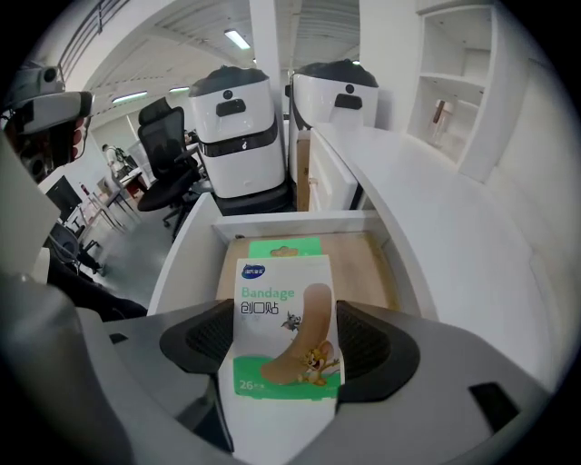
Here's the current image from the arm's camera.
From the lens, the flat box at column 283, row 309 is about 3.1 inches away.
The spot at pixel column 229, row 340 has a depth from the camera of 2.7 inches.
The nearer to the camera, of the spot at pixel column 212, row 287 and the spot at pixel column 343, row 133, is the spot at pixel column 212, row 287.
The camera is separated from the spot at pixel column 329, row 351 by 2.6 inches.
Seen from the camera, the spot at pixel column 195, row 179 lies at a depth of 36.5 inches.
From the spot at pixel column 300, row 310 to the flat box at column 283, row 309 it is 0.4 inches.
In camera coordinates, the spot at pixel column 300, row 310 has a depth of 3.1 inches.
